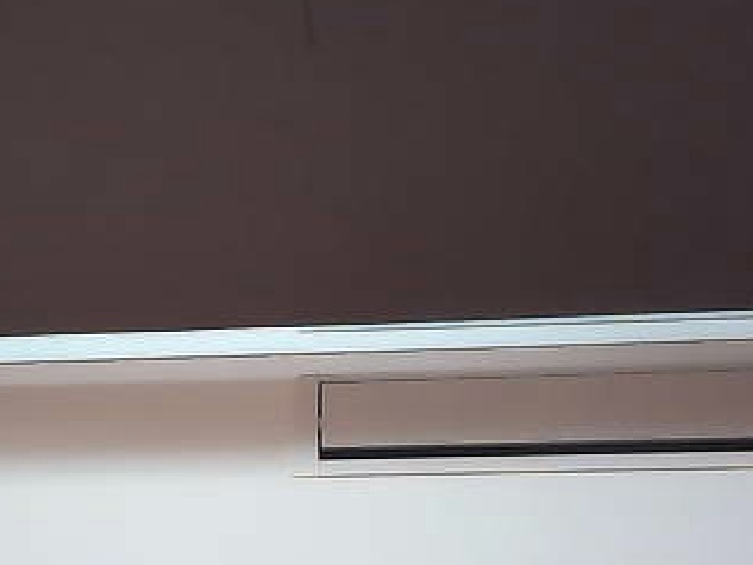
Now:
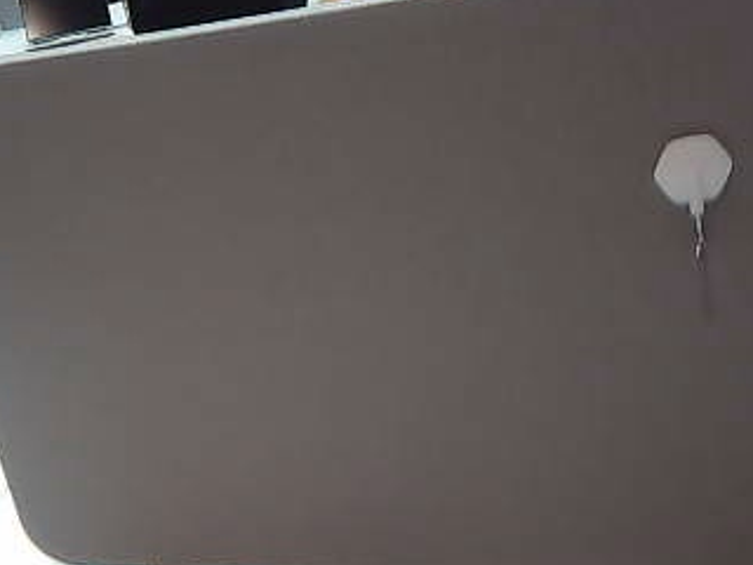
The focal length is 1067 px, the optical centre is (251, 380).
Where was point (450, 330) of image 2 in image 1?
[82, 54]
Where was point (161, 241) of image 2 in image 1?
out of view
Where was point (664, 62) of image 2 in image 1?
out of view
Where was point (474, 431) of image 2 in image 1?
[107, 165]
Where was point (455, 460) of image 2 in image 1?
[90, 198]
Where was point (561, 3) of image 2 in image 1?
out of view
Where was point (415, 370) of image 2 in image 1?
[49, 98]
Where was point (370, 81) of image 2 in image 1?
out of view
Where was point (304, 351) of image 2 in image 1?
out of view
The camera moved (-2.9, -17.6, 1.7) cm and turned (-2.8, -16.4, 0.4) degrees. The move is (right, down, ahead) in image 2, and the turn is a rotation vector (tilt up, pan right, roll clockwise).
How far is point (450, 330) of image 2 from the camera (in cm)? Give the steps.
Same point in image 1: (82, 54)
Lens distortion: small
With the camera's turn undone = (82, 54) rotated by (2.8, 16.4, -0.4) degrees = (387, -3)
Disparity in y = -3 - 330 = -333 px
Pixels from centre = -3 - 380 = -383 px
Depth = (focal length * move down - pixels from centre * move ahead) / disparity = (1067 * (-17.6) - (-383) * 1.7) / (-333) = (-18779.2 - (-651.1)) / (-333) = -18128.1 / (-333) = 54.4 cm
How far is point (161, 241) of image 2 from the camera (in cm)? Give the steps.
Same point in image 1: out of view, so can't triangulate
Estimated depth ~ 57.0 cm
